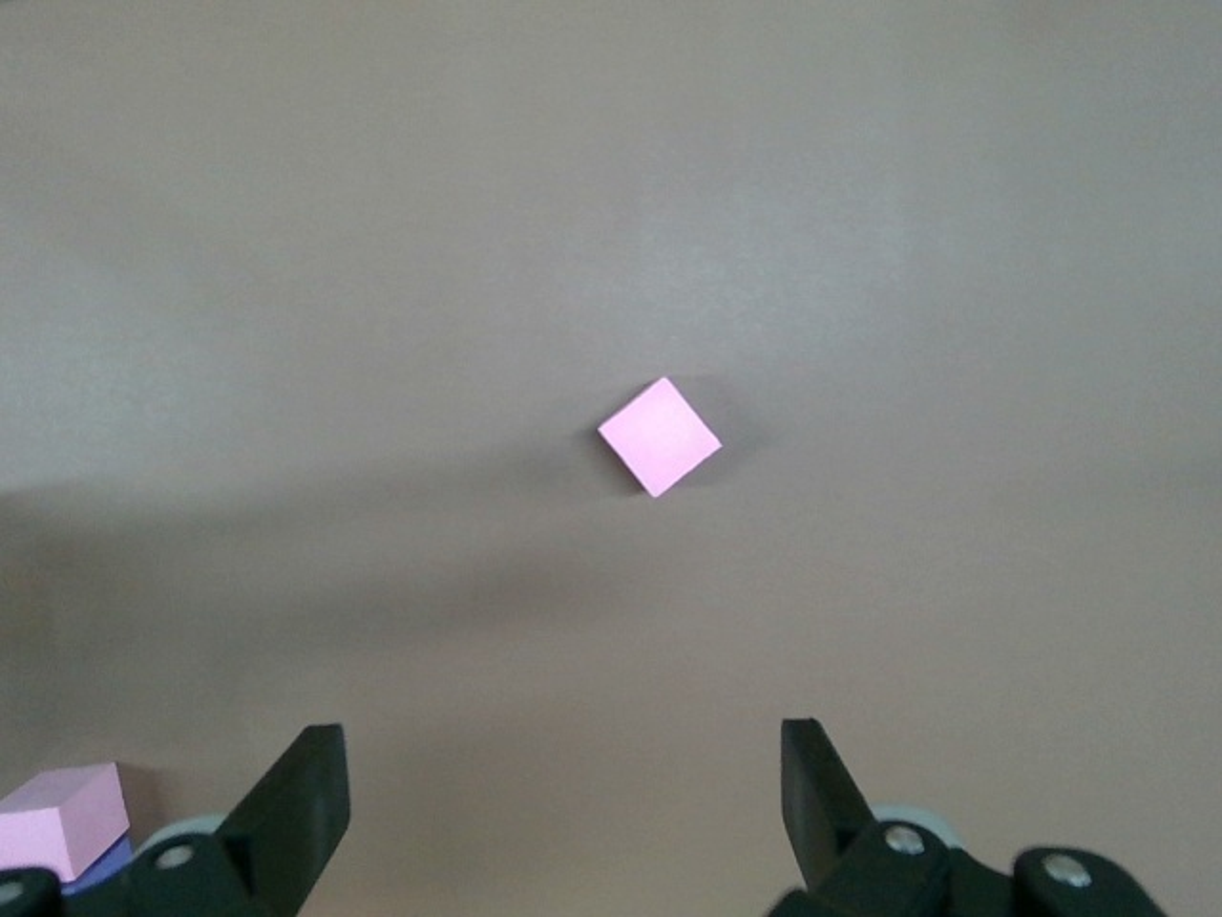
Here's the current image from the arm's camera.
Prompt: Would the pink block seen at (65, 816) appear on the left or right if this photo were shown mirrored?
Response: Right.

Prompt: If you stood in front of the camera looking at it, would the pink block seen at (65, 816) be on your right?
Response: Yes.

